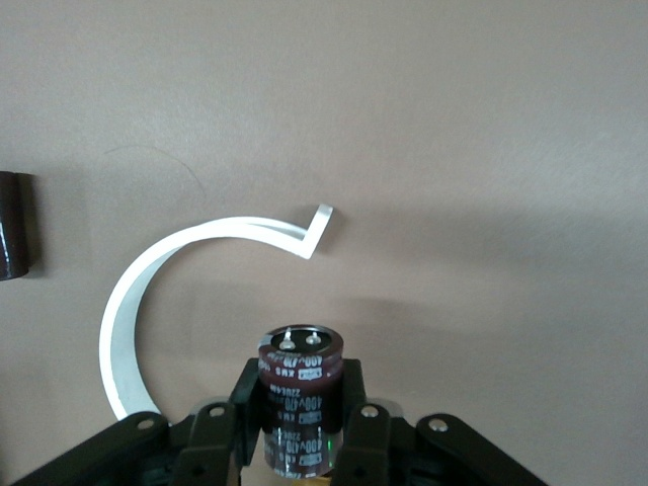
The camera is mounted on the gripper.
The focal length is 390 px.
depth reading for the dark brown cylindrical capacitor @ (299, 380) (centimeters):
12.6
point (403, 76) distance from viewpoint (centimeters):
21.1
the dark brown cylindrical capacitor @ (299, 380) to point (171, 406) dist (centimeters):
16.4
